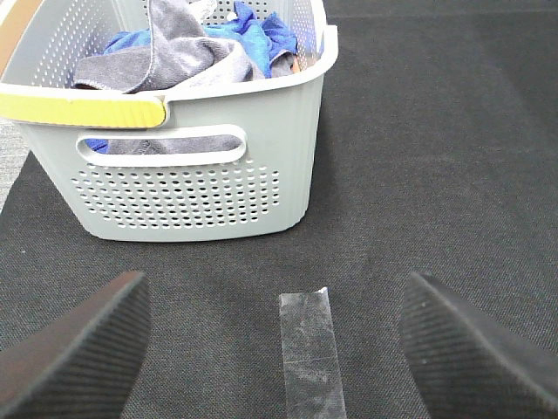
From the look of it, the towel @ [175, 52] is 43.3 centimetres from the camera.
Of the surface at [163, 358] and the surface at [170, 24], nearest the camera position is the surface at [163, 358].
The surface at [233, 242] has a depth from the camera of 43.0 centimetres.
The actual distance between the towel @ [175, 52] and the surface at [56, 91] is close to 17.0 centimetres.
